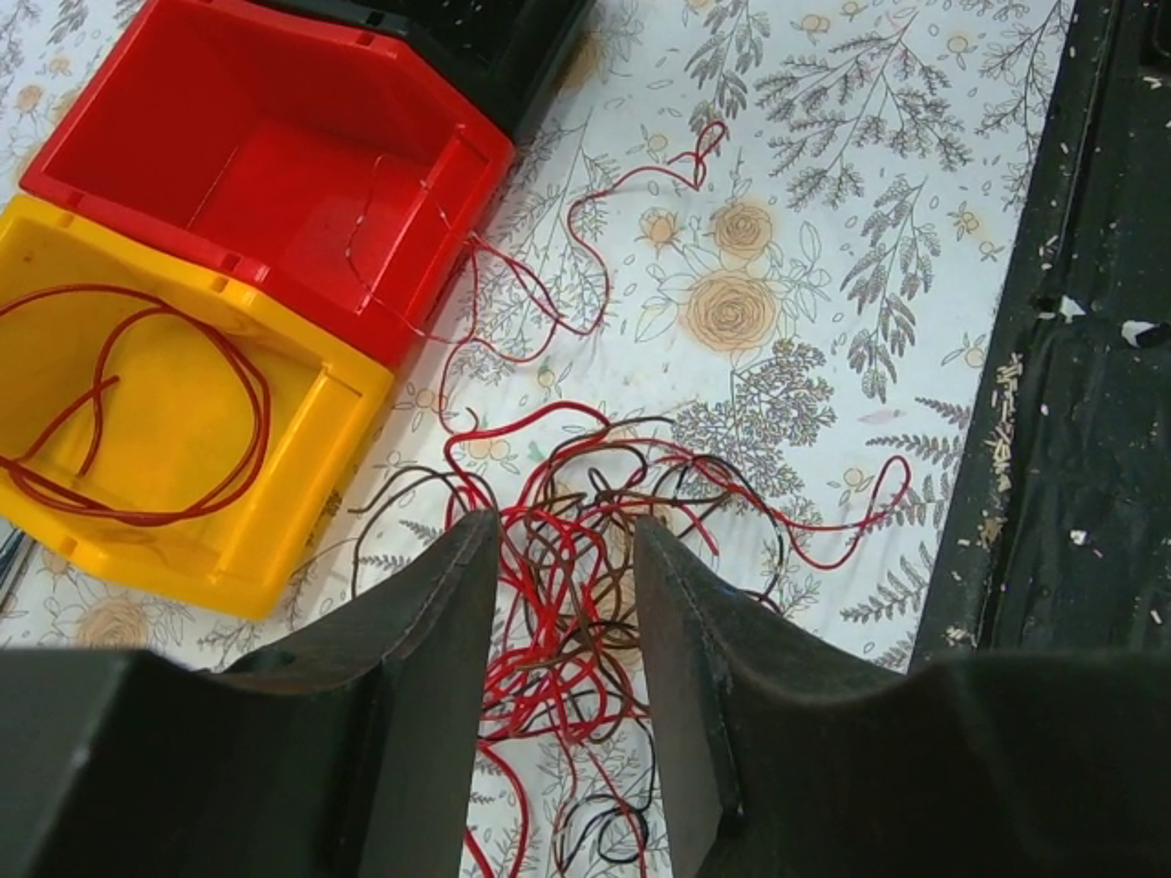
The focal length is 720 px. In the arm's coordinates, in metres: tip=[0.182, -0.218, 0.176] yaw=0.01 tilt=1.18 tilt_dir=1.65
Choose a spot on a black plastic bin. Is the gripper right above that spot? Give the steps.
Black plastic bin: pixel (502, 50)
Spot straight below the gripper: (631, 600)
Offset right in the image: about -0.050 m
Offset up in the image: about 0.244 m
Image right, in the arm's axes = (cos(yaw), sin(yaw)) = (cos(0.01), sin(0.01)) = (1.000, 0.010)
Image up, in the arm's axes = (-sin(yaw), cos(yaw)) = (-0.010, 1.000)
Move = offset right * image right + offset up * image up = -0.050 * (1.000, 0.010) + 0.244 * (-0.010, 1.000) = (-0.052, 0.243) m
Target = tip + move = (0.182, -0.218) + (-0.052, 0.243) = (0.130, 0.025) m
Length of the move = sqrt((-0.052)^2 + 0.243^2) = 0.249 m
Lined up (within 0.02 m)? 0.249 >= 0.02, so no
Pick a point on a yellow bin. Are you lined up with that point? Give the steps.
Yellow bin: pixel (176, 406)
Spot straight below the gripper: (631, 600)
Offset right in the image: about -0.227 m
Offset up in the image: about 0.097 m
Image right, in the arm's axes = (cos(yaw), sin(yaw)) = (cos(0.01), sin(0.01)) = (1.000, 0.010)
Image up, in the arm's axes = (-sin(yaw), cos(yaw)) = (-0.010, 1.000)
Move = offset right * image right + offset up * image up = -0.227 * (1.000, 0.010) + 0.097 * (-0.010, 1.000) = (-0.228, 0.095) m
Target = tip + move = (0.182, -0.218) + (-0.228, 0.095) = (-0.046, -0.123) m
Length of the move = sqrt((-0.228)^2 + 0.095^2) = 0.247 m
Lined up (within 0.02 m)? 0.247 >= 0.02, so no
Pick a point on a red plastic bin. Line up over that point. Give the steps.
Red plastic bin: pixel (282, 150)
Spot straight below the gripper: (631, 600)
Offset right in the image: about -0.186 m
Offset up in the image: about 0.242 m
Image right, in the arm's axes = (cos(yaw), sin(yaw)) = (cos(0.01), sin(0.01)) = (1.000, 0.010)
Image up, in the arm's axes = (-sin(yaw), cos(yaw)) = (-0.010, 1.000)
Move = offset right * image right + offset up * image up = -0.186 * (1.000, 0.010) + 0.242 * (-0.010, 1.000) = (-0.188, 0.240) m
Target = tip + move = (0.182, -0.218) + (-0.188, 0.240) = (-0.006, 0.022) m
Length of the move = sqrt((-0.188)^2 + 0.240^2) = 0.305 m
Lined up before moving (within 0.02 m)? 0.305 >= 0.02, so no
